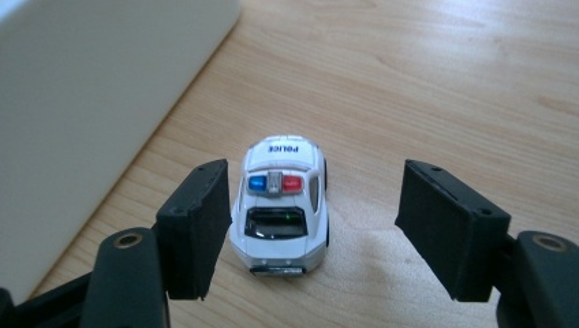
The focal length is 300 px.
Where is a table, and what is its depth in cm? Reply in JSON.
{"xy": [443, 82], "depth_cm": 17.4}
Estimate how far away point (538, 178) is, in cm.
14.3
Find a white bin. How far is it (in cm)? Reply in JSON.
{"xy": [82, 103], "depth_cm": 12.4}
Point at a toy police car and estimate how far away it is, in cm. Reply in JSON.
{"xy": [283, 197], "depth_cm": 11.8}
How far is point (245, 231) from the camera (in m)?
0.119
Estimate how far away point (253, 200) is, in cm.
11.9
